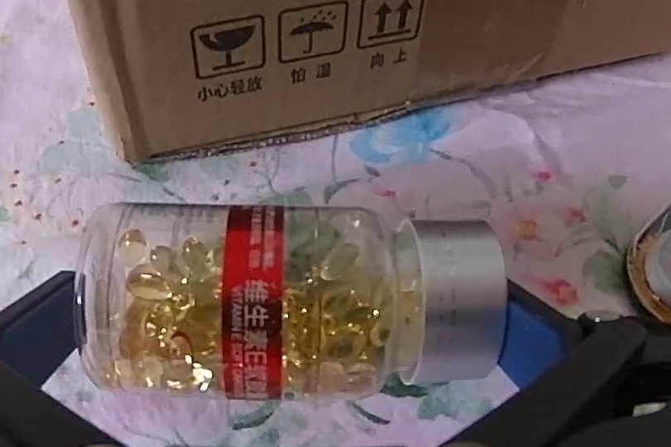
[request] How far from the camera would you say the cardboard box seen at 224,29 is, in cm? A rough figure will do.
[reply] That's 16 centimeters.
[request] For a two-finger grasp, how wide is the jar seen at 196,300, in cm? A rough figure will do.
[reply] I'd say 4 centimeters.
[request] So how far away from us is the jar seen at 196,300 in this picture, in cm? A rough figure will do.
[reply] About 12 centimeters.
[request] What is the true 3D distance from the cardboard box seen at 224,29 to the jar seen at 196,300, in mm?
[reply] It's about 75 millimeters.
